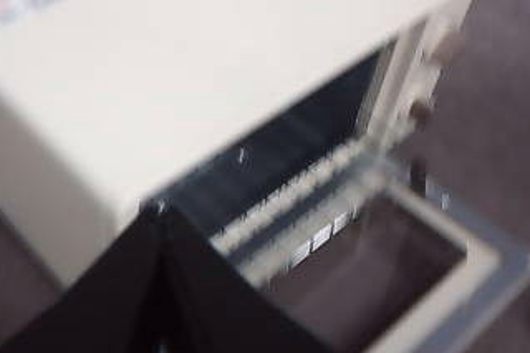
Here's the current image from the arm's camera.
If we only count the gripper's forward direction, how far is the oven seen at (x=197, y=53) from the fingertips?
A. 379 mm
B. 723 mm
Answer: A. 379 mm
Lateral offset, tool tip to the oven seen at (x=197, y=53)?
A. 25 mm right
B. 25 mm left
Answer: A. 25 mm right
